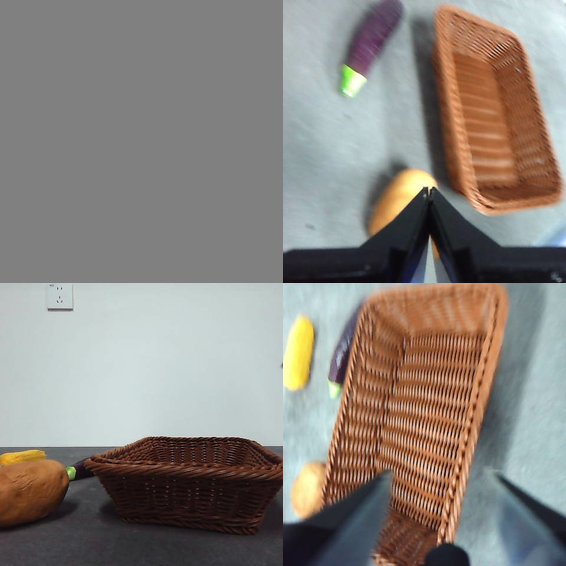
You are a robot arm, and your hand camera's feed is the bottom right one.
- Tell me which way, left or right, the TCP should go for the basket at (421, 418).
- left
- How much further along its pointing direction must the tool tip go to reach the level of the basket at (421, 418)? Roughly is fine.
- 19 centimetres
